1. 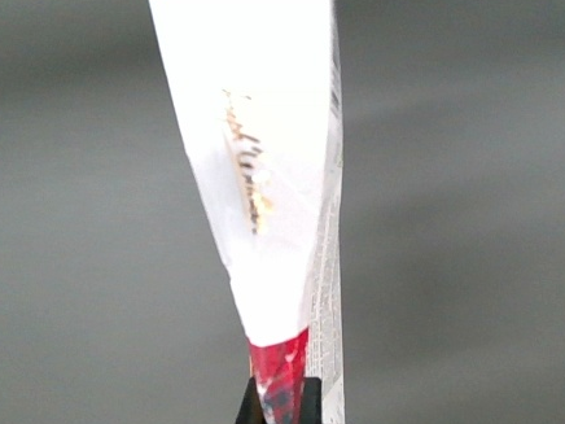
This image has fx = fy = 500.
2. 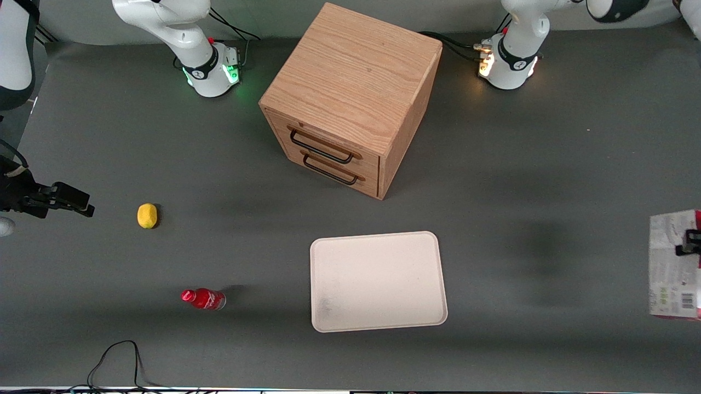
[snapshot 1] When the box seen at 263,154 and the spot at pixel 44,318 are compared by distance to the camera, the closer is the box seen at 263,154.
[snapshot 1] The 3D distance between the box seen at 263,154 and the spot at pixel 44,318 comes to 46.3 cm.
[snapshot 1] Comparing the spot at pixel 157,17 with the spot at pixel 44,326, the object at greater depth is the spot at pixel 44,326.
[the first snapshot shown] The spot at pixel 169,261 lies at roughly 48.3 cm from the camera.
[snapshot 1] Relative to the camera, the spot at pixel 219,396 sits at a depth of 49.9 cm.
